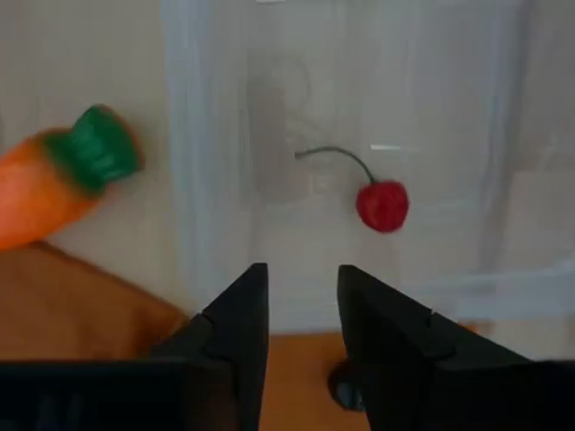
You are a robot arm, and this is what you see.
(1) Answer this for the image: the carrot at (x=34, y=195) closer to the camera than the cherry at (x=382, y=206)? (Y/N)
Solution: Y
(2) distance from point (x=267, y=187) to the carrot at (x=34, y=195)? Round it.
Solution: about 4 inches
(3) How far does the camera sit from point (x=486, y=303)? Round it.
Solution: about 9 inches
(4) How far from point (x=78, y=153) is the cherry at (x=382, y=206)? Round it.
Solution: about 5 inches
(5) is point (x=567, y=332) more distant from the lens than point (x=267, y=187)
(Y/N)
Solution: Y
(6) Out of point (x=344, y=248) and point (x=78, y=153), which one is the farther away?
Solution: point (x=344, y=248)
